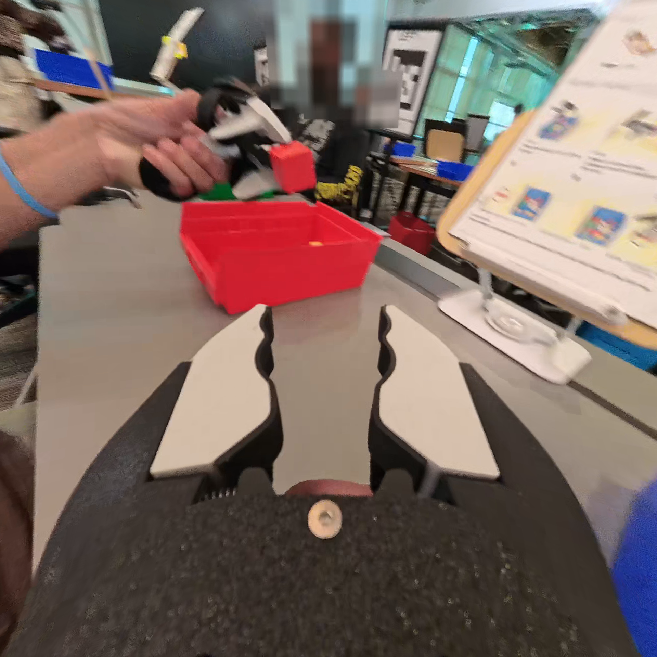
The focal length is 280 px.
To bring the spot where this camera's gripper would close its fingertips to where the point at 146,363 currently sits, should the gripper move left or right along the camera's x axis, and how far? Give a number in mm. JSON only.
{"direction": "left", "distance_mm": 211}

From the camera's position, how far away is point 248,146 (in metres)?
0.307

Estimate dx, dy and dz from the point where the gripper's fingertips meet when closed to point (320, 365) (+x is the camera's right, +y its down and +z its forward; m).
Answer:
(-0.010, 0.058, 0.220)

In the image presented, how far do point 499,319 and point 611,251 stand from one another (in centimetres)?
19.6

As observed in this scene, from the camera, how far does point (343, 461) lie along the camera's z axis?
26.6cm

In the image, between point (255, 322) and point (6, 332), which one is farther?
point (6, 332)

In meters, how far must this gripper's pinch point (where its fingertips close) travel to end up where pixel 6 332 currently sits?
1.729

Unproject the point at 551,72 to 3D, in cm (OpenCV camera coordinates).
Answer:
(390.6, -450.0, 483.6)

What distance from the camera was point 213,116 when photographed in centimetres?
26.4

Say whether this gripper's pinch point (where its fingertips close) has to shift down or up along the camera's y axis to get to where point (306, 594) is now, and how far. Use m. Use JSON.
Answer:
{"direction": "down", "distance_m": 0.049}

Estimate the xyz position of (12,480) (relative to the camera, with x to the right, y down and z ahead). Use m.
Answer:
(-0.321, 0.154, 0.280)

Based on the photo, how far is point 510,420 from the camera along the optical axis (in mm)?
72

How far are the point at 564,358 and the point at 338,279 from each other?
0.398 meters

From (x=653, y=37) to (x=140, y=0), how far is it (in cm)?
385.6

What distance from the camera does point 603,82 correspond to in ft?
1.204

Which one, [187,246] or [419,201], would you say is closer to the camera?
[187,246]

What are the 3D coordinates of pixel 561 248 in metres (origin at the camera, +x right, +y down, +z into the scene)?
(0.307, -0.106, 0.364)

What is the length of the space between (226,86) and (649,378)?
28.31 inches

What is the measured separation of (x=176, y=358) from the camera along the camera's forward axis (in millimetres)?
334

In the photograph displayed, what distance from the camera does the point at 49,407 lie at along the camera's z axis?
263mm

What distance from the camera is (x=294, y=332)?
16.04 inches

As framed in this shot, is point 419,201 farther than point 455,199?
Yes

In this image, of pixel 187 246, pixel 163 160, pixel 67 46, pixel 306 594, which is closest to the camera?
pixel 306 594

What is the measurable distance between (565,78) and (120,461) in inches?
25.20

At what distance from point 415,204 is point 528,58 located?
4.758m

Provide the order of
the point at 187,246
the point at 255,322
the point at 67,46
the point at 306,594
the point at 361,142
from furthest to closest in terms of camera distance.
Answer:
1. the point at 67,46
2. the point at 361,142
3. the point at 187,246
4. the point at 255,322
5. the point at 306,594

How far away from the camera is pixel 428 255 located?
2.723 meters
